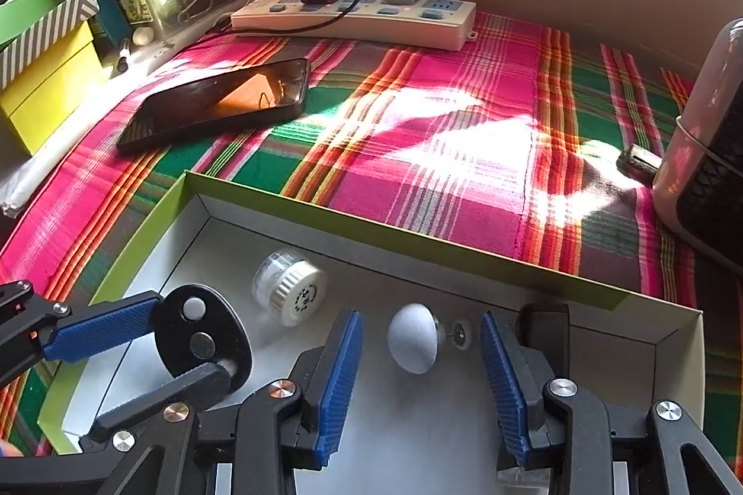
The true width of the white ball at x=415, y=333 is 19 mm.
As the crow flies, the white ball at x=415, y=333 to the white cap at x=300, y=288 is 46 mm.
